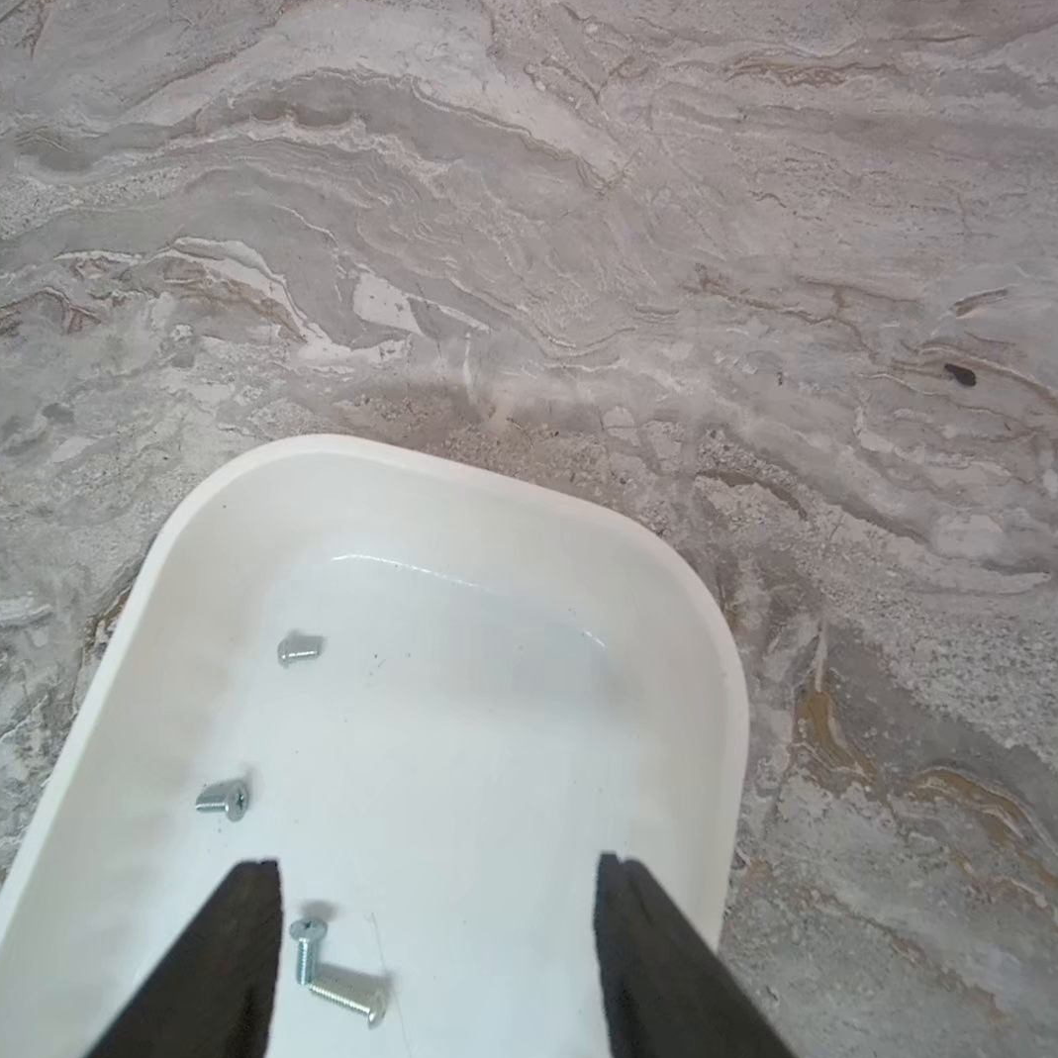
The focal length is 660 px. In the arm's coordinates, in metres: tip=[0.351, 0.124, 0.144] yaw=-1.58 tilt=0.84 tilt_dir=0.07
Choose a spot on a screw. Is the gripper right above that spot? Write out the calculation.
Screw: at (306, 930)
Spot straight below the gripper: (484, 837)
Error right in the image ≈ -0.058 m
Error up in the image ≈ -0.026 m
Image right, in the arm's axes = (cos(yaw), sin(yaw)) = (cos(-1.58), sin(-1.58)) = (-0.009, -1.000)
Image up, in the arm's axes = (-sin(yaw), cos(yaw)) = (1.000, -0.009)
Move = error right × image right + error up × image up = -0.058 × (-0.009, -1.000) + (-0.026) × (1.000, -0.009) = (-0.025, 0.058) m
Goal = tip + move = (0.351, 0.124) + (-0.025, 0.058) = (0.326, 0.182) m
Distance to move = √((-0.025)² + 0.058²) = 0.063 m
Lined up (within 0.02 m)? 0.063 ≥ 0.02, so no
